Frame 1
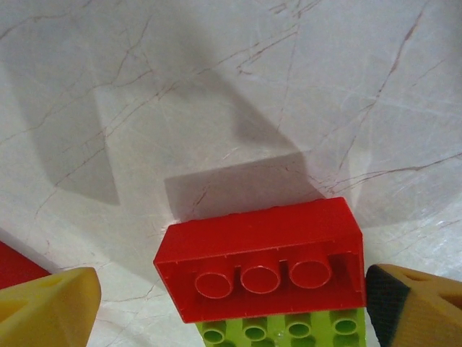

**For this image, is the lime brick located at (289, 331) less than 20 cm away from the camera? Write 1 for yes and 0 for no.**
1

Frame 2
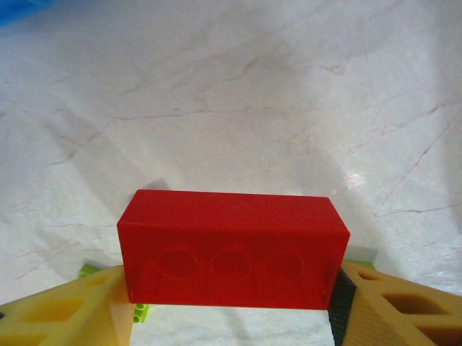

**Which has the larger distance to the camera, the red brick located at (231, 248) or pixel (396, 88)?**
Pixel (396, 88)

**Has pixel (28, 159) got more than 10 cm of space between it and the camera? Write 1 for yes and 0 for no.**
1

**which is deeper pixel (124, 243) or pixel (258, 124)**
Pixel (258, 124)

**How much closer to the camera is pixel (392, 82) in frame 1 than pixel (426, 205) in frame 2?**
10.8 cm

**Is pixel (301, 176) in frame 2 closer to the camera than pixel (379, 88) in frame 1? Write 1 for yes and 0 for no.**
0

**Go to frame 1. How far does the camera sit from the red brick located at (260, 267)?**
Approx. 8.6 cm

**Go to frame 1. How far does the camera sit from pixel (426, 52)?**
Approx. 7.7 cm

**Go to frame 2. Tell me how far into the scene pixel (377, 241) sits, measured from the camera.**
Approx. 20.2 cm

